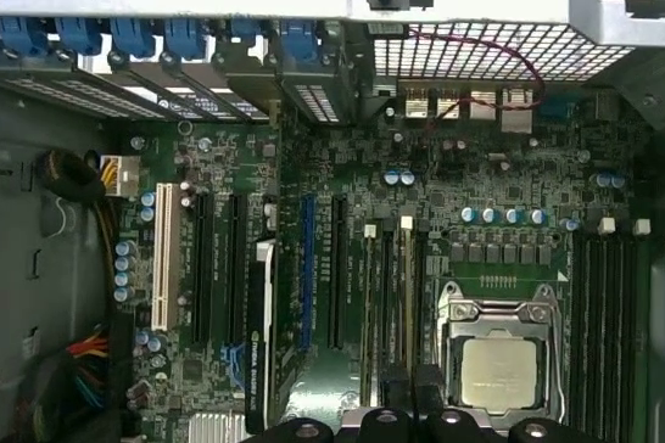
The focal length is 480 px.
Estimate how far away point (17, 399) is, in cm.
22.3
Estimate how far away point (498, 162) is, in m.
0.289
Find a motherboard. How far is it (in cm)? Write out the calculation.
Pixel: (300, 264)
Opposite edges: (117, 302), (646, 265)
Size in pixels = sqrt((646 - 117)**2 + (302 - 265)**2) = 530 px
Physical size ~ 31.7 cm
Distance from the camera = focal length * physical size / size in pixels = 480 * 31.7 / 530 = 28.7 cm
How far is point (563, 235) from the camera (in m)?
0.289
